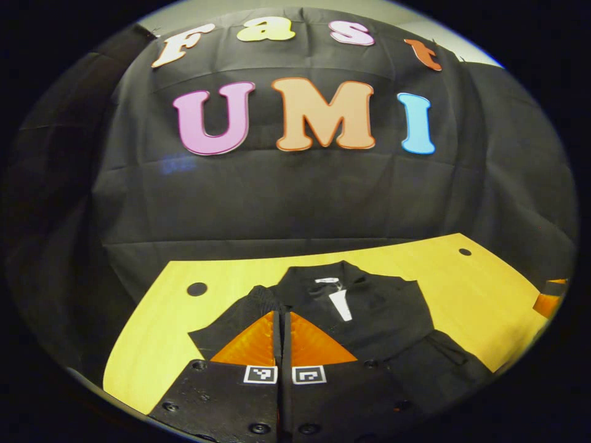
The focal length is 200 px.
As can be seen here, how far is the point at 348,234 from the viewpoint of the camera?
0.665m

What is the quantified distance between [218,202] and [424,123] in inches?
31.89

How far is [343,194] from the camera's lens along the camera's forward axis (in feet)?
1.987

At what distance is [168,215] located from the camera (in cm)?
58.6

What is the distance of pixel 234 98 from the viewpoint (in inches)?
18.47

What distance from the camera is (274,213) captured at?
2.034 feet

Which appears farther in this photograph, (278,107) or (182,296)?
(278,107)

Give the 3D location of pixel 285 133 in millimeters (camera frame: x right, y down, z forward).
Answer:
(-25, -295, 522)

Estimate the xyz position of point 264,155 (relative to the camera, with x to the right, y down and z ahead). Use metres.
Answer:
(-0.091, -0.226, 0.549)

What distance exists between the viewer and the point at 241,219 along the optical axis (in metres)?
0.621

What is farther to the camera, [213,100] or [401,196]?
[401,196]

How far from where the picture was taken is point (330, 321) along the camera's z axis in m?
0.293

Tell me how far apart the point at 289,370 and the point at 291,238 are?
590 millimetres

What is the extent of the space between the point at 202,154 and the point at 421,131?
2.503 ft

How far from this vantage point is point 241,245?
0.655m

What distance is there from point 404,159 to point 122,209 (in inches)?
41.81

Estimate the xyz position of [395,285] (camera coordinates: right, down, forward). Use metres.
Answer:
(0.218, 0.154, 0.360)

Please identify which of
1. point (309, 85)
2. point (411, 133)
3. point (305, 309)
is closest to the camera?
point (305, 309)

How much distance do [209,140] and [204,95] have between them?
19.6cm

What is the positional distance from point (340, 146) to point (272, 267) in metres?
0.445

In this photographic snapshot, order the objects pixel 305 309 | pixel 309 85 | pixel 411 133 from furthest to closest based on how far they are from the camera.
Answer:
pixel 411 133
pixel 309 85
pixel 305 309

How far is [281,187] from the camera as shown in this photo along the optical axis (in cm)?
59.0

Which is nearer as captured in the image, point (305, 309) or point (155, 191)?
point (305, 309)
